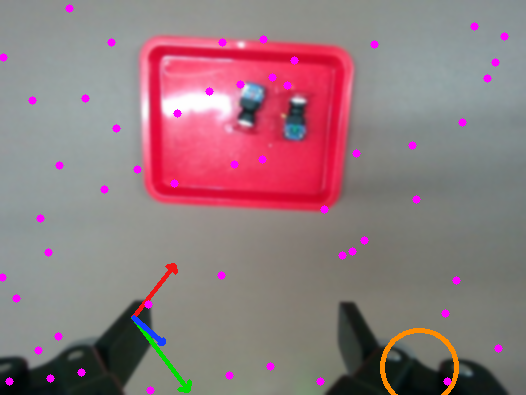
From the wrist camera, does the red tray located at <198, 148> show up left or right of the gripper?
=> left
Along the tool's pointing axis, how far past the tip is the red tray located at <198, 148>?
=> 399 mm
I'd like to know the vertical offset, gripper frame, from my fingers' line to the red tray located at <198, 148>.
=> 118 mm up
